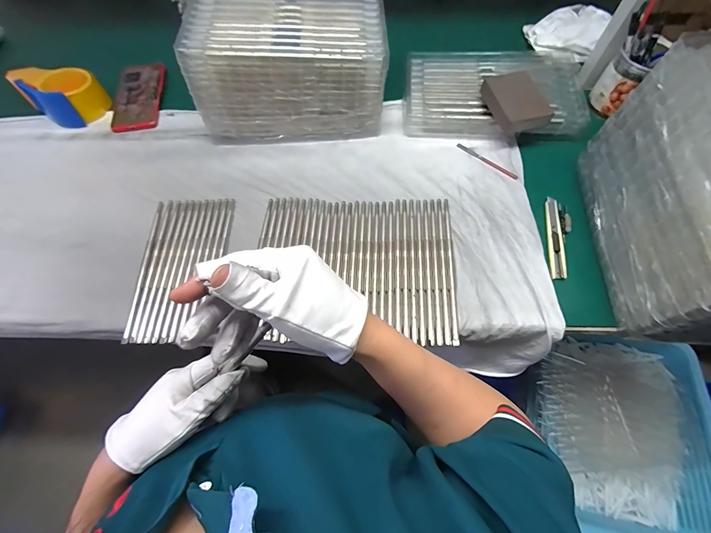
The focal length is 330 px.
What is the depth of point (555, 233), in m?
0.464
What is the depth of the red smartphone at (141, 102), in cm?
61.7
